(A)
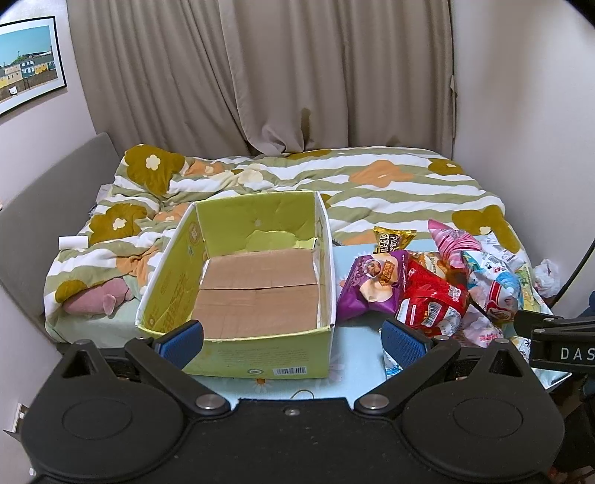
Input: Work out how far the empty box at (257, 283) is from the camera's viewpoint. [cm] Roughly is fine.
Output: 50
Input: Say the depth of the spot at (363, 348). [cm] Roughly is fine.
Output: 39
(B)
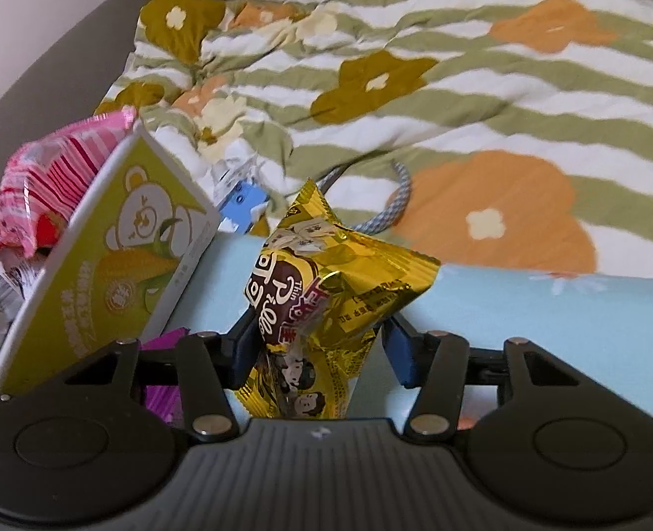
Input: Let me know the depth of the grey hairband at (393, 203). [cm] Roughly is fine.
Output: 48
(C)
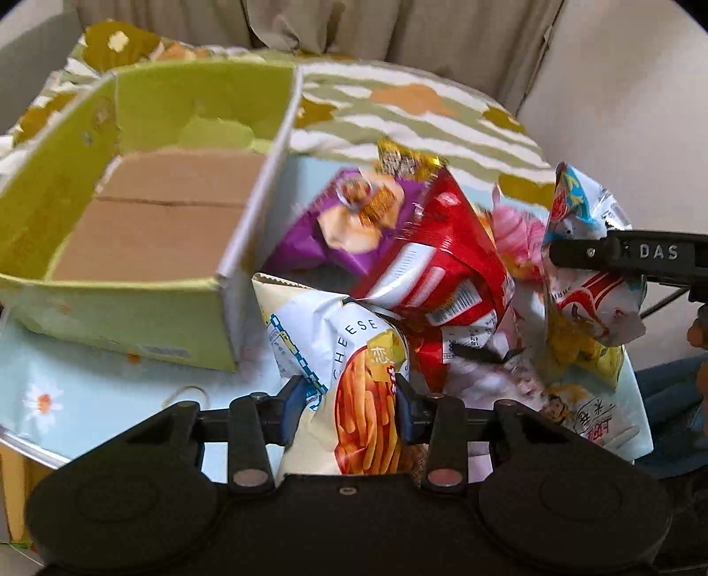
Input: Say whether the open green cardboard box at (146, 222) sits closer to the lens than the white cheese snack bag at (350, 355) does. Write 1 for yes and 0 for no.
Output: 0
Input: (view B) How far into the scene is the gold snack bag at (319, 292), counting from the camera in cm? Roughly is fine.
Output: 11
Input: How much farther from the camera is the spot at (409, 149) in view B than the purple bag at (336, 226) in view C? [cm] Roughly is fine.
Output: 28
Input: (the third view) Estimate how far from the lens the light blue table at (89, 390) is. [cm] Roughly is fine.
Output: 21
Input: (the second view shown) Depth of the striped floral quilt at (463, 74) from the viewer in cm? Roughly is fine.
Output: 53
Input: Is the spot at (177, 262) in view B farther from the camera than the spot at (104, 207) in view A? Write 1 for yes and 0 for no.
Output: 0
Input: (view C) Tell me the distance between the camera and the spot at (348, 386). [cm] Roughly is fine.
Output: 12
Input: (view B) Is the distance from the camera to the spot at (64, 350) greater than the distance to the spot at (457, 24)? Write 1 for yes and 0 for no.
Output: 0
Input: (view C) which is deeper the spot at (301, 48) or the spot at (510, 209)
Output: spot at (301, 48)
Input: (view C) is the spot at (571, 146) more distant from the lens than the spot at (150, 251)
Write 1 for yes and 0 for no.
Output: 1
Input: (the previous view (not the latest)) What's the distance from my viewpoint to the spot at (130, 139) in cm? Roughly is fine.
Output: 21
